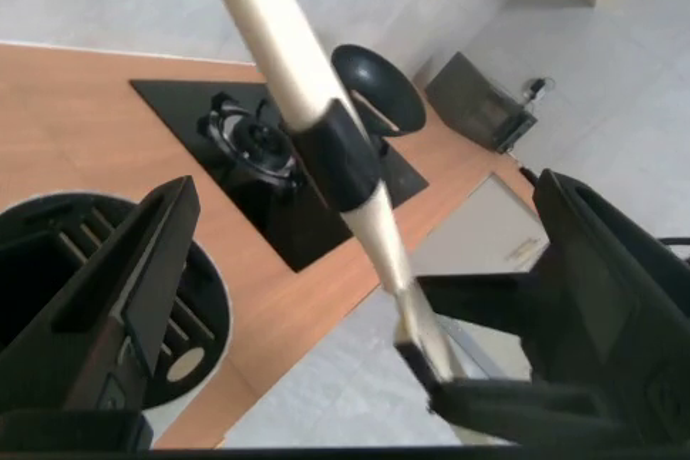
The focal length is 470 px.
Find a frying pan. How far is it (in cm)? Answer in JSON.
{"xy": [372, 77], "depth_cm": 116.6}
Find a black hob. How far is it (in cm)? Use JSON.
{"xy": [219, 116], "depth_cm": 75.2}
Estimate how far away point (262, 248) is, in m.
0.65
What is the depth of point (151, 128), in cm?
67.3
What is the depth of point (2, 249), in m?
0.22
